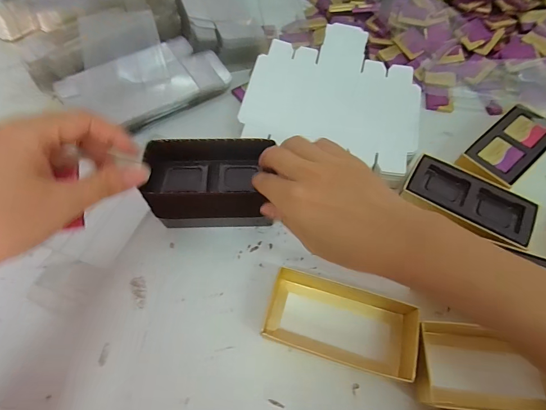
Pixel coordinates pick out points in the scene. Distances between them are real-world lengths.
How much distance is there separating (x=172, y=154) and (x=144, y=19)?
0.754 ft

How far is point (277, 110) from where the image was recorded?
0.362 metres

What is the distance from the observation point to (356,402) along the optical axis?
24.7 cm

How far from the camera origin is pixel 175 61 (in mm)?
387

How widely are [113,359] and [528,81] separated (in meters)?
0.555

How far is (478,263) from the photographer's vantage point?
17.7 cm

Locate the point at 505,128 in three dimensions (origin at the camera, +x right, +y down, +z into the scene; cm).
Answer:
(25.3, -8.3, 34.7)

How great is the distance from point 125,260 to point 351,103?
0.955ft

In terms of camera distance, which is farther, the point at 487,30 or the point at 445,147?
the point at 487,30

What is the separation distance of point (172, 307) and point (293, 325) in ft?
0.351

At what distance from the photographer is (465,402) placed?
0.281 metres

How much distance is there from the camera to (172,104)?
36.5cm

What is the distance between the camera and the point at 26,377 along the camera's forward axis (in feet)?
0.840

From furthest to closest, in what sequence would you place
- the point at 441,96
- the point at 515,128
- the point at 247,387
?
1. the point at 441,96
2. the point at 515,128
3. the point at 247,387

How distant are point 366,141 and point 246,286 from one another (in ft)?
0.644

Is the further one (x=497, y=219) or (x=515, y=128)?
(x=515, y=128)

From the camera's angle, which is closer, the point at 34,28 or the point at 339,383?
the point at 339,383

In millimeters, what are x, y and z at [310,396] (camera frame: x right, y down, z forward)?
(30, 149, 250)

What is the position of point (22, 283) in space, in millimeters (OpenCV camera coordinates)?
(-225, 70, 289)

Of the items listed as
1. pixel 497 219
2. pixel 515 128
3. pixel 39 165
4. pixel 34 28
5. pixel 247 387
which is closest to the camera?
pixel 39 165

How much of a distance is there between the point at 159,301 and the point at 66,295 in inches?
3.23

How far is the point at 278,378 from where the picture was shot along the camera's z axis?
255 mm

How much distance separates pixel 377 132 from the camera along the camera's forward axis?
34.8 cm
